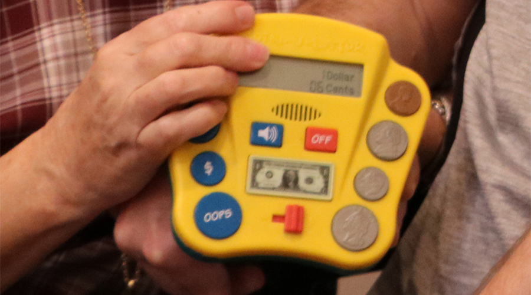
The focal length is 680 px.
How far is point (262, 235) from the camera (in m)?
0.345
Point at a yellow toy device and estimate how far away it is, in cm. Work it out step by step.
Position in the image: (303, 151)
Opposite edges: (213, 259), (388, 51)
Span in pixels = √((388 − 213)² + (259 − 51)²) = 272 px
Actual span ≈ 14.3 cm
Distance = focal length × actual span / span in pixels = 680 × 14.3 / 272 = 35.8 cm
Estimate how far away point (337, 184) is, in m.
0.355
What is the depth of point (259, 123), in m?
0.356
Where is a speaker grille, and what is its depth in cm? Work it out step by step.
Position in the image: (296, 112)
Opposite edges: (271, 110), (320, 114)
Span in pixels = √((320 − 271)² + (114 − 110)²) = 49 px
Actual span ≈ 2.6 cm
Distance = focal length × actual span / span in pixels = 680 × 2.6 / 49 = 36.1 cm
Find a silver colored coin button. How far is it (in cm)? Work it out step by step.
Position in the image: (354, 228)
Opposite edges: (333, 218), (376, 238)
Span in pixels = √((376 − 333)² + (238 − 218)²) = 47 px
Actual span ≈ 2.4 cm
Distance = focal length × actual span / span in pixels = 680 × 2.4 / 47 = 34.7 cm
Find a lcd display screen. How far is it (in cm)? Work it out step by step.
Position in the image: (307, 76)
Opposite edges: (238, 73), (362, 79)
Span in pixels = √((362 − 238)² + (79 − 73)²) = 124 px
Actual span ≈ 6.6 cm
Distance = focal length × actual span / span in pixels = 680 × 6.6 / 124 = 36.2 cm
